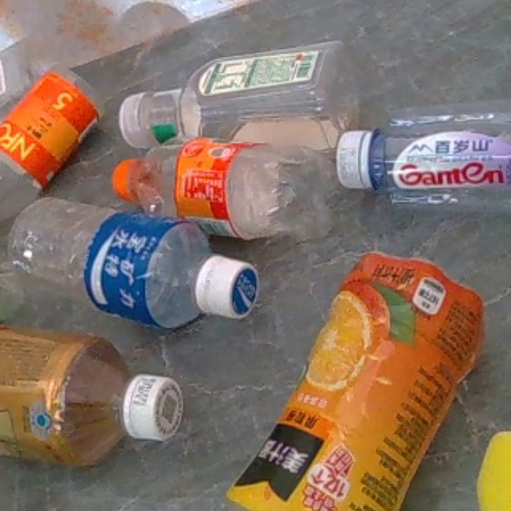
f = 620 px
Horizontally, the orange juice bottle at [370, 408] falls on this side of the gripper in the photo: right
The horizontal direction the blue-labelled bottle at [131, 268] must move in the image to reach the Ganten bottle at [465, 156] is right.
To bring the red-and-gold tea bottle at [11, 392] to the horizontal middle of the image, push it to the right.
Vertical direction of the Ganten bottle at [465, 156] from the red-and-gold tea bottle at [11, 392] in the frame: up
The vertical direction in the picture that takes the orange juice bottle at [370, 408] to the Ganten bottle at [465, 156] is up.
